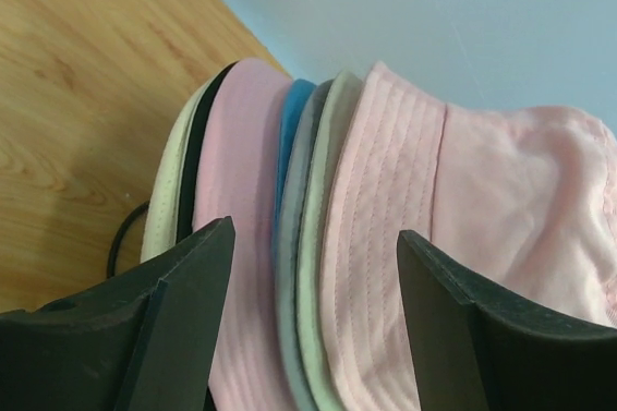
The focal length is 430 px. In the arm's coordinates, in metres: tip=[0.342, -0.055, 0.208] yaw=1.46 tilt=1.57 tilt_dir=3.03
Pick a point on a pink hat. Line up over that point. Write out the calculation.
Pink hat: pixel (523, 193)
Going straight down, the gripper lands at: (12, 332)
Gap right in the picture ≈ 0.069 m
Gap up in the picture ≈ 0.038 m
Picture right, in the arm's axes = (cos(yaw), sin(yaw)) = (cos(1.46), sin(1.46)) = (0.111, 0.994)
Picture up, in the arm's axes = (-sin(yaw), cos(yaw)) = (-0.994, 0.111)
Move = gap right × picture right + gap up × picture up = 0.069 × (0.111, 0.994) + 0.038 × (-0.994, 0.111) = (-0.030, 0.073) m
New position = tip + move = (0.342, -0.055) + (-0.030, 0.073) = (0.312, 0.018) m
Distance to move = √((-0.030)² + 0.073²) = 0.079 m
Lined up already (within 0.02 m)? 0.079 ≥ 0.02, so no
